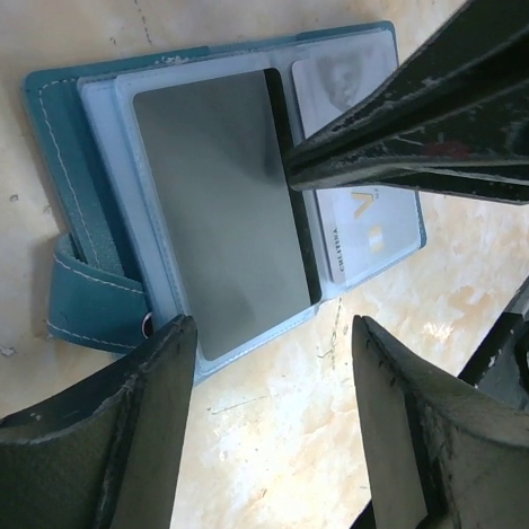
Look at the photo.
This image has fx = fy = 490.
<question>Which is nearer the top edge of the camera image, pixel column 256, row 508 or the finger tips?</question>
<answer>The finger tips.</answer>
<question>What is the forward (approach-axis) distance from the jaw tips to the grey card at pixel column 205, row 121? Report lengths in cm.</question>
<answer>Around 4.8 centimetres.</answer>
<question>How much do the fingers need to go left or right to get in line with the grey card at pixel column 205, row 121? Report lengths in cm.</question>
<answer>2.0 centimetres to the left.</answer>
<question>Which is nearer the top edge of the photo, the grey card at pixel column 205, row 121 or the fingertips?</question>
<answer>The grey card at pixel column 205, row 121.</answer>
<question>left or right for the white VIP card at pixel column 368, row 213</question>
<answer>Right.</answer>
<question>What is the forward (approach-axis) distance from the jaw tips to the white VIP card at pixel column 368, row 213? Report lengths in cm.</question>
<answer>Around 6.3 centimetres.</answer>
